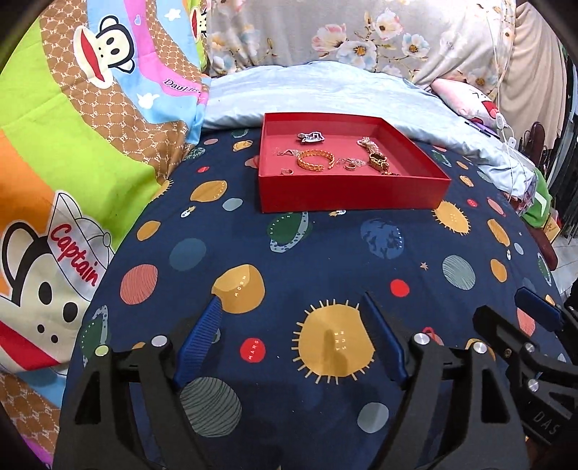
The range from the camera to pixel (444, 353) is 2 inches.
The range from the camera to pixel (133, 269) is 8 inches.
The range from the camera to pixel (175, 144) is 13 inches.
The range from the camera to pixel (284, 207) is 10 inches.
